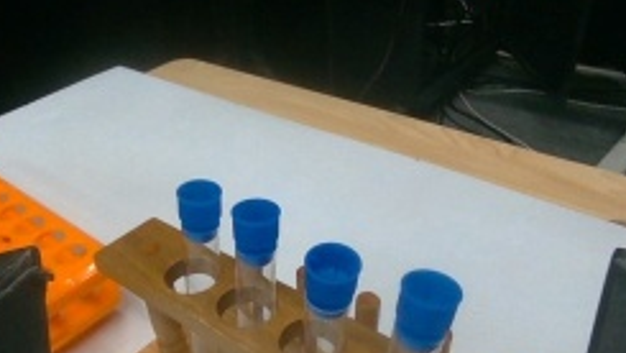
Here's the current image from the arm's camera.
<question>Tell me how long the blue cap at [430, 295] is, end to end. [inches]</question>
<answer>0.8</answer>
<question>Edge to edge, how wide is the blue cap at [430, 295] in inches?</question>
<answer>0.6</answer>
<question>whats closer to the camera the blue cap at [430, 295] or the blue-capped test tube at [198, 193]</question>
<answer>blue cap</answer>
